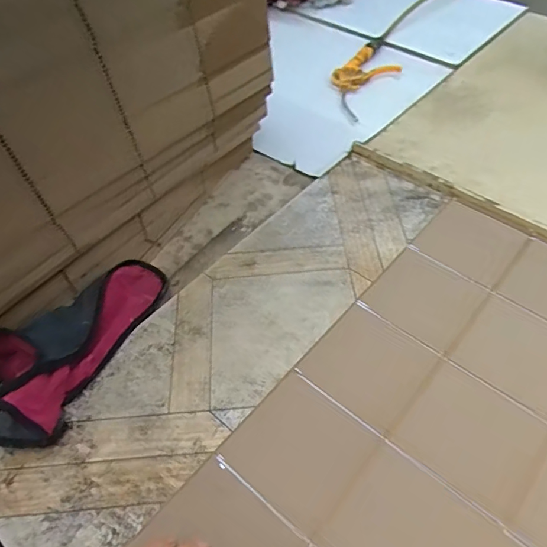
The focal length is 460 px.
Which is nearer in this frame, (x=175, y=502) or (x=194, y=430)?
(x=175, y=502)

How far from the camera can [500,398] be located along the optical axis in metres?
0.431

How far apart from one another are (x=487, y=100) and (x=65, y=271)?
2.234ft

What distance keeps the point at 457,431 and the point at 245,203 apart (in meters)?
0.386

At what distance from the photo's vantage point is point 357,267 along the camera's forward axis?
54.5 centimetres

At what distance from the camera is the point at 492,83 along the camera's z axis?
2.555 ft

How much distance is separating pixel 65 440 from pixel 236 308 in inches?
8.12

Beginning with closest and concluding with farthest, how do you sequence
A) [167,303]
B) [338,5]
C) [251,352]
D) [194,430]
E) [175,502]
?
1. [175,502]
2. [194,430]
3. [251,352]
4. [167,303]
5. [338,5]

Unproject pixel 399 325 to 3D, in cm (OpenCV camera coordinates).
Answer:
(13.4, 5.5, 48.8)

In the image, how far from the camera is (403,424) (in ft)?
1.376

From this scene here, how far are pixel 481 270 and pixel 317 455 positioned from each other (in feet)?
0.944

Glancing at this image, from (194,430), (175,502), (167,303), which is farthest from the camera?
(167,303)

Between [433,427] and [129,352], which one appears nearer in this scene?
[433,427]

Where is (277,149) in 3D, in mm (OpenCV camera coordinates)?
(6, -194, 720)

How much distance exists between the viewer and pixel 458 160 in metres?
0.652

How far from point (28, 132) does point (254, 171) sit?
340mm

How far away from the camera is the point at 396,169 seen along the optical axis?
0.650 metres

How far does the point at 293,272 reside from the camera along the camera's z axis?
0.544 meters

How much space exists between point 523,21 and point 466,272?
70.2cm

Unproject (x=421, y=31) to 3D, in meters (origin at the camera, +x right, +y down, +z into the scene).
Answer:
(0.291, -0.474, 0.902)

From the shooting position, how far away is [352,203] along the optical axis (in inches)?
24.27

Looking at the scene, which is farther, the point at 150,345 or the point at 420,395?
the point at 150,345

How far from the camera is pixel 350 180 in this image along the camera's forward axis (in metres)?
0.647
